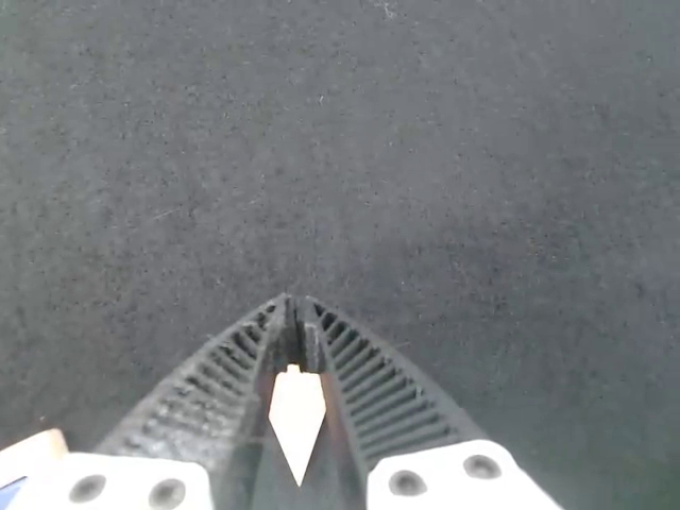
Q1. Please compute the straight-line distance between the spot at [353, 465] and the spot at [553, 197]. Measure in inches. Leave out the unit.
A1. 5.2

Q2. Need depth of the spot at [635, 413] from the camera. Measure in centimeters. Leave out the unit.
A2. 15.9

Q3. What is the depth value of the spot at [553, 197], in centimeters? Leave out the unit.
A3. 17.6

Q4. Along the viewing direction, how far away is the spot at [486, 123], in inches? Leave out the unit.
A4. 7.2

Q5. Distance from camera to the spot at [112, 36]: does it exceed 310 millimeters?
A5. No.

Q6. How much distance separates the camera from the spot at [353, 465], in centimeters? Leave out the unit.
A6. 8.2

